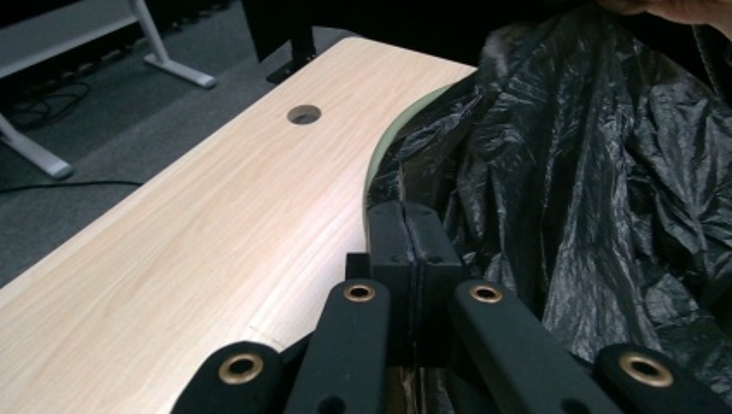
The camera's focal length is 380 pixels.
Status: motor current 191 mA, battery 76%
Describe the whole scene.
A light wood-grain desk with a round hole in its top stretches across the left, and a shiny black plastic bag fills much of the right, with part of a hand at the top. A black gripper with brass-coloured fittings reaches in from the bottom. Dark grey carpet, pale furniture legs and some cables are visible in the background.
Looking at this photo, what's the depth of pixel (x=111, y=181), in inches?
56.0
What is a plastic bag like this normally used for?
It is normally used for holding rubbish.
The crinkled bag at pixel (x=594, y=192) and pixel (x=251, y=264): distance, in inches?
12.5
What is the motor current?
The motor current is 191 mA.
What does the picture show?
A black gripper is closed near a crinkled black plastic bag at the edge of a light wooden desk.
So is the crinkled bag at pixel (x=594, y=192) further from the camera than 3 in, would you say? (yes/no)
yes
